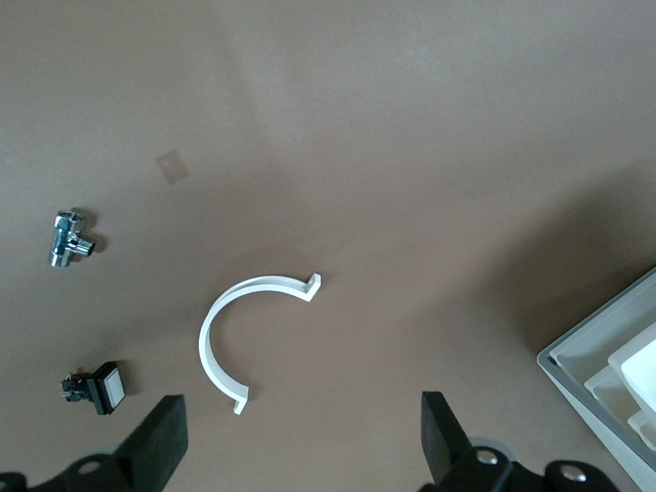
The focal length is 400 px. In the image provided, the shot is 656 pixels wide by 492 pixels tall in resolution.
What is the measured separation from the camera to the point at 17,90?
0.37 metres

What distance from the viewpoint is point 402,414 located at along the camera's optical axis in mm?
529

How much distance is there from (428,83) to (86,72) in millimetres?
330

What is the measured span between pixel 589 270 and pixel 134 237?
537 mm

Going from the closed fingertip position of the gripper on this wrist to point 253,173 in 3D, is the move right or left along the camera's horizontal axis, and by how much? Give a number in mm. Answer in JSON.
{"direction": "left", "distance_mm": 70}

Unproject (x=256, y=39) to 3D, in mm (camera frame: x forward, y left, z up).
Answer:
(375, 71, 200)

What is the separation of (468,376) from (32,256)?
1.746 ft

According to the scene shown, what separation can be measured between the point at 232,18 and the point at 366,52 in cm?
13.0

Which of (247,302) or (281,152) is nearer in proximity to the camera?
(281,152)

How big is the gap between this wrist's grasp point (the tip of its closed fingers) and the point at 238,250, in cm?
29.3

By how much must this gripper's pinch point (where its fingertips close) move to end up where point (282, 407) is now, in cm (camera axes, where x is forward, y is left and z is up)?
(34.1, 5.2, -13.8)

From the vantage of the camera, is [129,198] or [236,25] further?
[129,198]

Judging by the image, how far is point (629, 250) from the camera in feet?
1.60

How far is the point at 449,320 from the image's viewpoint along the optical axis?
491 millimetres

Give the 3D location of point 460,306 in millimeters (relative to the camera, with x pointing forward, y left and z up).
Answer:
(487, -159, -70)

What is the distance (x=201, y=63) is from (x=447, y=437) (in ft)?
1.26

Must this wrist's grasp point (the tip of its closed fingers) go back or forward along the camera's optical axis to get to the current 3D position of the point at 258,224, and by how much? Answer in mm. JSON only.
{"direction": "forward", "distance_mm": 265}

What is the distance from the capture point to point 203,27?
1.203ft

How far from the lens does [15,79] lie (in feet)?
1.19

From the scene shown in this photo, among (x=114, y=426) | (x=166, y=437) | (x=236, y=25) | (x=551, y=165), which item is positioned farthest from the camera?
(x=114, y=426)

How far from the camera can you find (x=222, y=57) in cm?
37.6

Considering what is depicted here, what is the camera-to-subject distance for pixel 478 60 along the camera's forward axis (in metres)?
0.40

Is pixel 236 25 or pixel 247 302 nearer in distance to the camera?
pixel 236 25

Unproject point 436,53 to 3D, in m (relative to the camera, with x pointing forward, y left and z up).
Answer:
(0.395, -0.105, 0.197)

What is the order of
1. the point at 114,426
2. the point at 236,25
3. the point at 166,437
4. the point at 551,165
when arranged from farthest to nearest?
1. the point at 114,426
2. the point at 551,165
3. the point at 236,25
4. the point at 166,437

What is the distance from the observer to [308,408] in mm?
510

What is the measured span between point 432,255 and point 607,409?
24.2 cm
